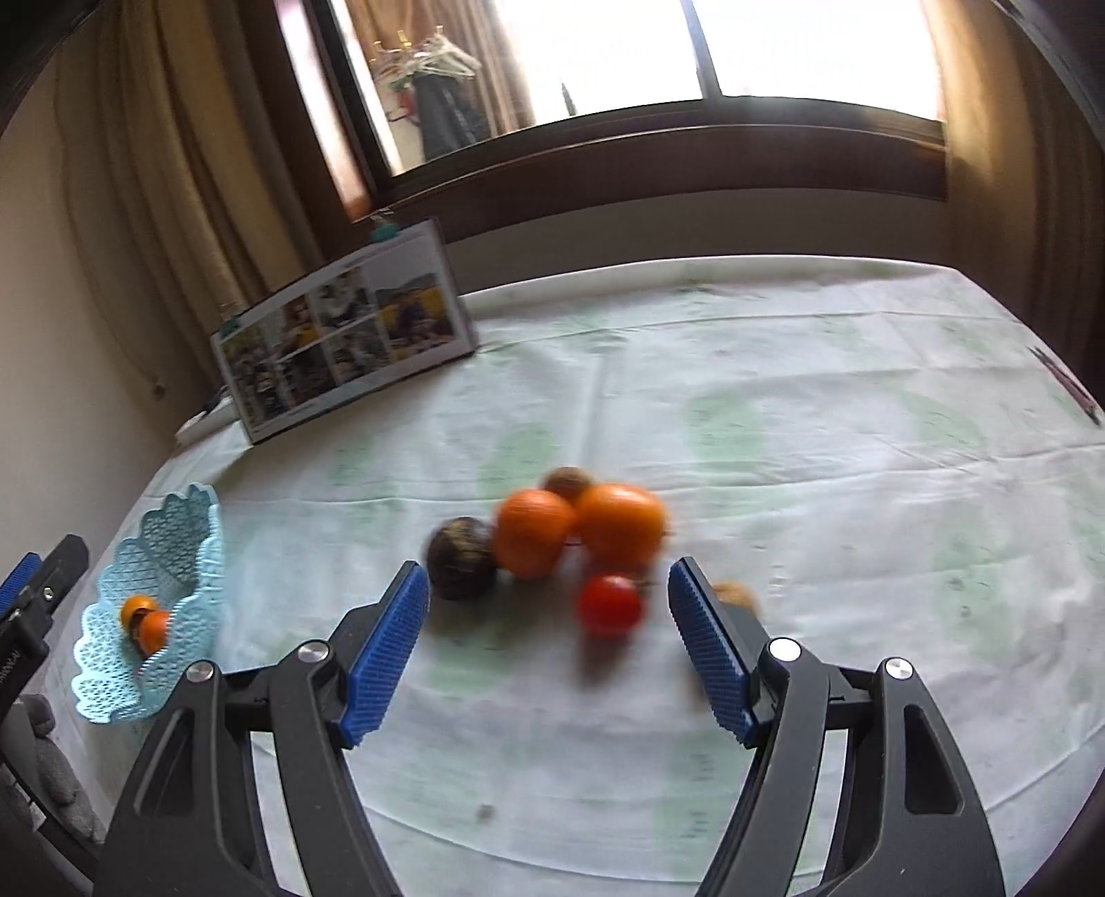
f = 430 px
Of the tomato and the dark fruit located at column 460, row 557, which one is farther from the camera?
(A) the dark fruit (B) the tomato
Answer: (A) the dark fruit
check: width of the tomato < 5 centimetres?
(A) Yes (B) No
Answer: (A) Yes
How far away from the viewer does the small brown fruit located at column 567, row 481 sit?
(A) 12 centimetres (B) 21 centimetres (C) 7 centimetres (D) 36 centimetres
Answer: (B) 21 centimetres
